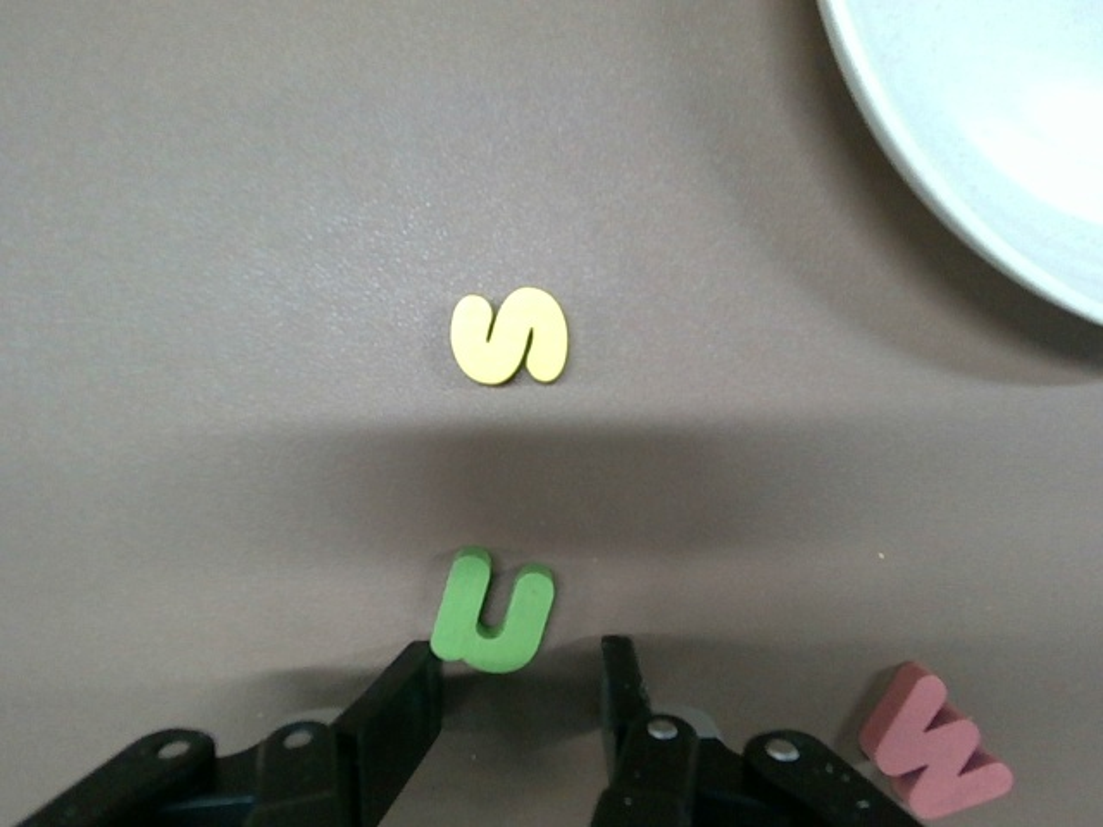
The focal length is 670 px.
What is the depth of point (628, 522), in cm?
15.3
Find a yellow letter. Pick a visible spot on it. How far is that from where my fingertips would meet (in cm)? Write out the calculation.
Where the fingertips would meet: pixel (514, 673), depth ~ 16.4 cm
Yellow letter: pixel (526, 335), depth ~ 14.1 cm
Forward = object depth - fingertip depth = 14.1 - 16.4 = -2.3 cm
Right of the fingertips ~ 0.4 cm
Down from the fingertips ~ -8.0 cm
Straight-line distance = sqrt(forward**2 + right**2 + down**2) = sqrt((-2.3)**2 + 0.4**2 + (-8.0)**2) = 8.3 cm
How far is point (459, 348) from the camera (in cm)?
14.1
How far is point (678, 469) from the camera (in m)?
0.153
